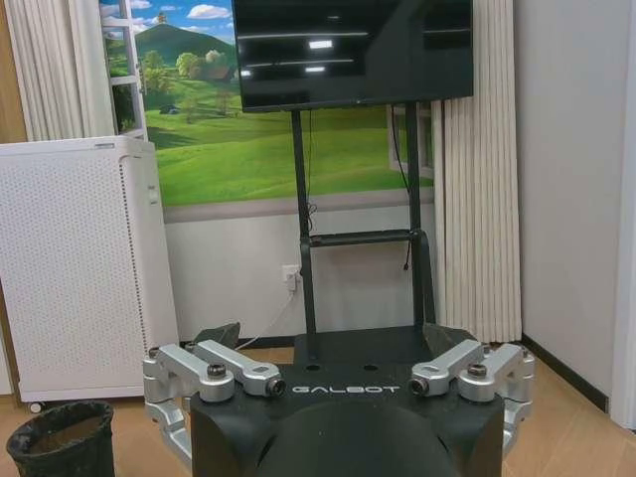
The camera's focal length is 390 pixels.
The point at column 435, row 221 is less than 3 meters from camera, true? Answer in JSON.
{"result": true}
Compute the depth of the point at column 224, row 268 in camera coordinates. In metres, please. Answer in JSON.
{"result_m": 2.01}
So is the point at column 254, row 225 further from the camera than 3.3 meters, would you say? Answer in JSON.
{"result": false}
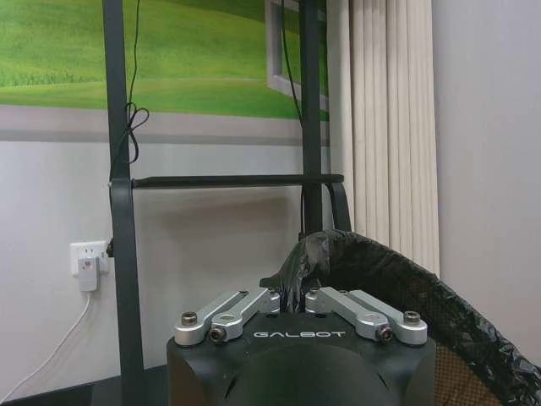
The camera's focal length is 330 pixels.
The point at column 227, row 126 is less than 2 meters from camera, true? Answer in JSON.
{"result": true}
Compute the depth of the point at column 114, row 316 in camera coordinates. In metres, please. Answer in JSON.
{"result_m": 0.89}
So is the point at column 120, row 161 further from the camera than 1 meter, would you say? Answer in JSON.
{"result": false}
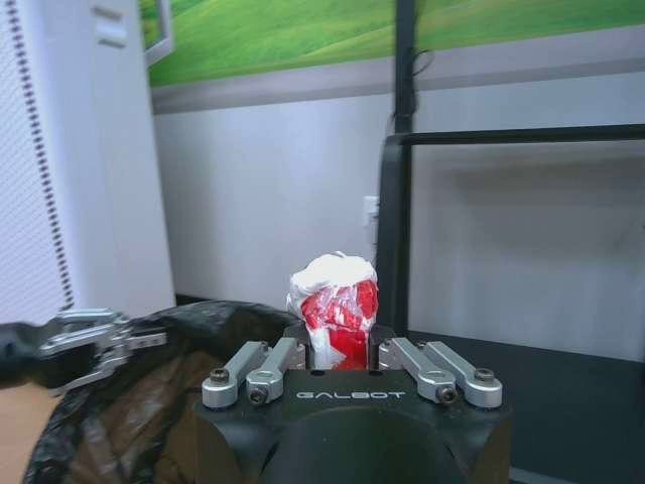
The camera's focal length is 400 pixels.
The point at column 178, row 120 is less than 2 meters from camera, true? Answer in JSON.
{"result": true}
Compute the depth of the point at column 175, row 213 in camera coordinates. In metres, please. Answer in JSON.
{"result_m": 1.37}
So is the point at column 56, row 257 further from the camera than 2 meters, would you say? Answer in JSON.
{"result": false}
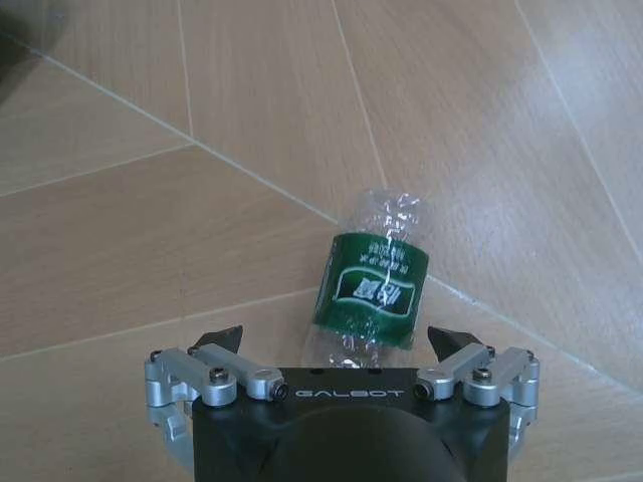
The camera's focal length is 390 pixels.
The wood floor seen at column 152, row 230 is less than 0.73 meters from camera, true? Answer in JSON.
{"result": true}
Compute the depth of the point at column 232, row 230 in camera coordinates. In metres, please. Answer in JSON.
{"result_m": 0.30}
So is the point at column 392, row 303 further from the camera than 0.09 meters, would you say? Answer in JSON.
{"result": true}
